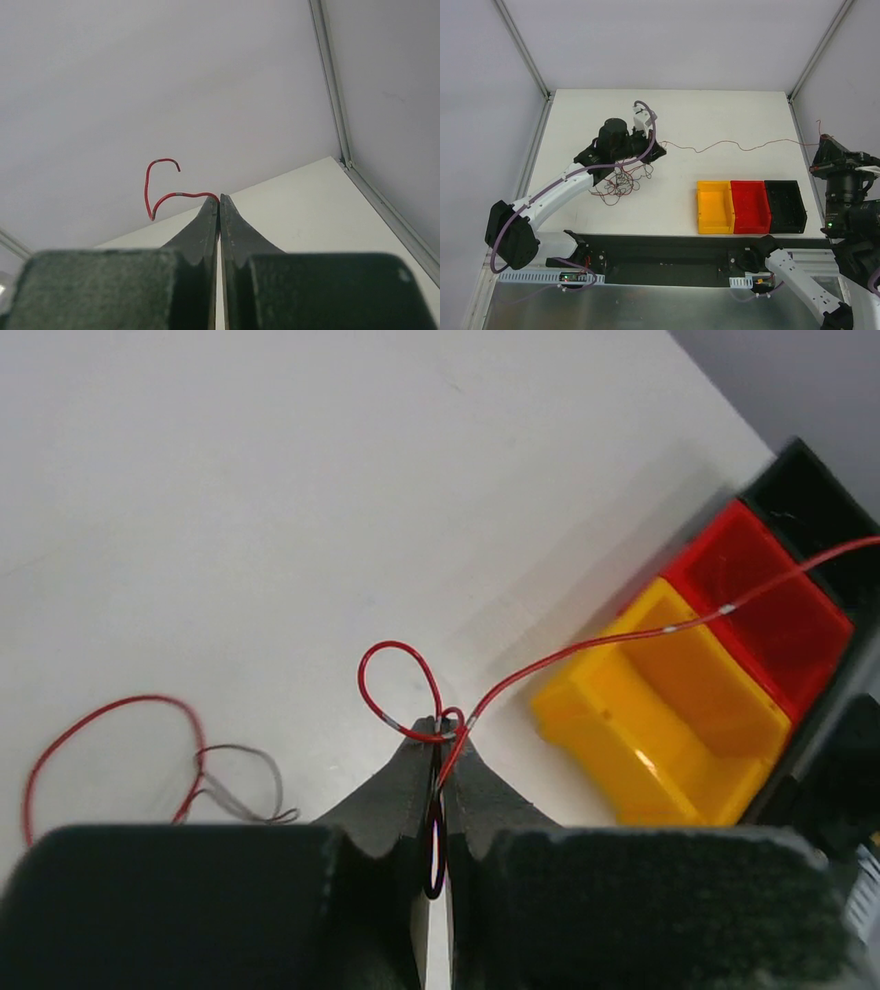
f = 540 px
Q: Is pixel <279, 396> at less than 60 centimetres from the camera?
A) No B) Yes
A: B
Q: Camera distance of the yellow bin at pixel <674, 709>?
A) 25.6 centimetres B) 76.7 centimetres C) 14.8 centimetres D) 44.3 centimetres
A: D
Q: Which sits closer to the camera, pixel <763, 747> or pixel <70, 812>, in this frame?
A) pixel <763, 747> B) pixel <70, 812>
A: B
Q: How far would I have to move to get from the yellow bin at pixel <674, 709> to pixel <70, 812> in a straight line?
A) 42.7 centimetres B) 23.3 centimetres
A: A
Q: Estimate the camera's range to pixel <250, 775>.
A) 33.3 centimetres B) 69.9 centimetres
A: A
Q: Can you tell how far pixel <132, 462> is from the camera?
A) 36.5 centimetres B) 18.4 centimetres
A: A
